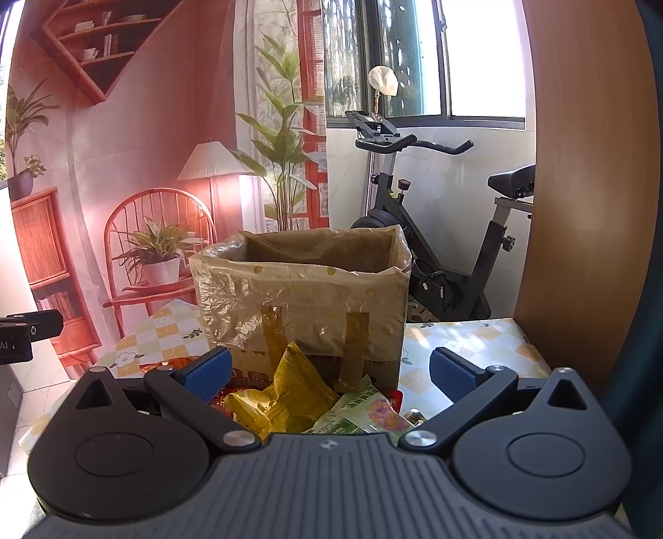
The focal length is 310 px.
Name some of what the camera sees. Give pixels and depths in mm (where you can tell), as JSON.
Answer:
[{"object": "exercise bike", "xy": [412, 224], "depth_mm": 1267}, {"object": "clear plastic bag", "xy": [303, 299]}, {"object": "green-and-white packet", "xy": [365, 415], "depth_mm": 308}, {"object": "yellow packet", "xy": [282, 398], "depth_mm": 338}]

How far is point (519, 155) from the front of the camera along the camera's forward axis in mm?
991

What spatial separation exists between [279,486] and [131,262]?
3.515 ft

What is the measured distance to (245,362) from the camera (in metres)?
0.441

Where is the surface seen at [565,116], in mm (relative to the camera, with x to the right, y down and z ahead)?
(441, -292, 393)

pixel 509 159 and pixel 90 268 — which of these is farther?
pixel 509 159

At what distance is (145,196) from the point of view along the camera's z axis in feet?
2.795

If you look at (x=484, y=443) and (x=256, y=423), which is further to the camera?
(x=256, y=423)

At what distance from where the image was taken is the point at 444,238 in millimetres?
1459

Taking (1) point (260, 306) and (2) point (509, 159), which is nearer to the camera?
(1) point (260, 306)

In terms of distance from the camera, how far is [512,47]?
0.921m

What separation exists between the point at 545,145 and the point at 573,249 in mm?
210

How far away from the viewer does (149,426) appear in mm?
54

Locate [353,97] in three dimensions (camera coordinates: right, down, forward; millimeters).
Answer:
(154, -1102, 1715)

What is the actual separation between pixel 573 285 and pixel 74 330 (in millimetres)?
1415

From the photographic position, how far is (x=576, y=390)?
61mm

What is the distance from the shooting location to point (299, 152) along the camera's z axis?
3.707 ft

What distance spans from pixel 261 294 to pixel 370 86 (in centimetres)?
173.8
